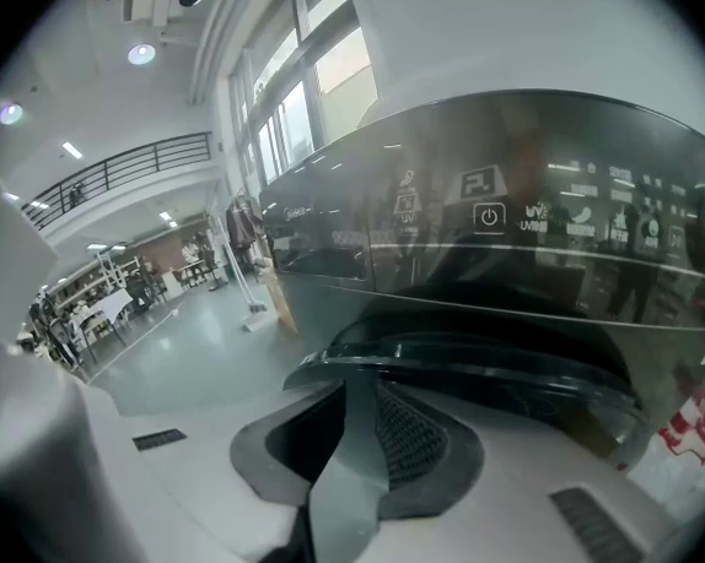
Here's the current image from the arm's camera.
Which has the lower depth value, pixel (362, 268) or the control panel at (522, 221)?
The control panel at (522, 221)

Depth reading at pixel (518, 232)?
Roughly 3.3 inches

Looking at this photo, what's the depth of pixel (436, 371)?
Roughly 4.0 inches

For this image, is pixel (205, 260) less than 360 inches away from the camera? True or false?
True

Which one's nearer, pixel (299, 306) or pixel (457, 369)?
Pixel (457, 369)

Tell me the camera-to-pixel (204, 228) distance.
Roughly 160.1 inches

